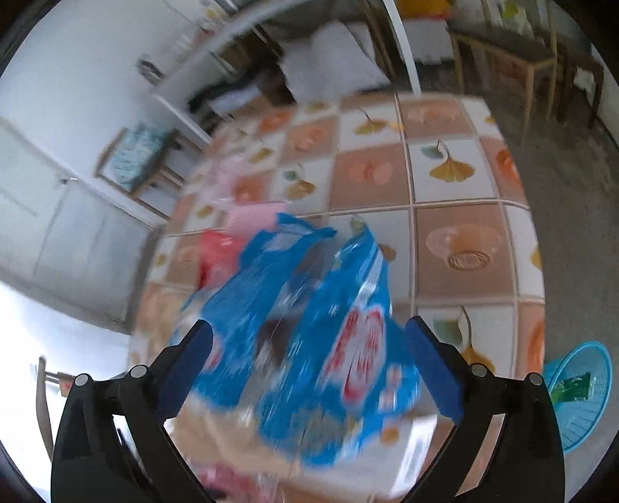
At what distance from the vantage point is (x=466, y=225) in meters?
0.174

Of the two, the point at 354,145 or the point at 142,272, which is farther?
the point at 142,272

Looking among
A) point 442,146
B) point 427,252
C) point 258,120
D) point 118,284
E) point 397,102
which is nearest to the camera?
point 427,252

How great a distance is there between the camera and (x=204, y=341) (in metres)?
0.096

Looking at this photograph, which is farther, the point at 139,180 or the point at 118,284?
the point at 118,284

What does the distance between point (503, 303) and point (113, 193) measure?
180.7 cm

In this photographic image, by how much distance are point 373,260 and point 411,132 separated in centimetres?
19.1

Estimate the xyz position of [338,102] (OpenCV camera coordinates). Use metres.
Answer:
(0.051, -0.259, 0.334)

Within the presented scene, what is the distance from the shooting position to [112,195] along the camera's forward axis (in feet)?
3.726

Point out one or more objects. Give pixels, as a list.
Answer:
- blue snack bag (360, 341)
- blue basket (577, 391)

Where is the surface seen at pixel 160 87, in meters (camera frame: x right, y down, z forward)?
(-0.694, -0.795, 0.728)

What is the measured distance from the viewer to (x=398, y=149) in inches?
9.55

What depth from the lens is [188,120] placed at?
970 millimetres

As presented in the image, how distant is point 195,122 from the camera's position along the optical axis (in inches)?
40.01

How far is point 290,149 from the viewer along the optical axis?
1.099ft

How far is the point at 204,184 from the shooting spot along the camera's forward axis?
0.420 meters

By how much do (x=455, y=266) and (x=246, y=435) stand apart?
253mm

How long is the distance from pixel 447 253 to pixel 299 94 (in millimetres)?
1166
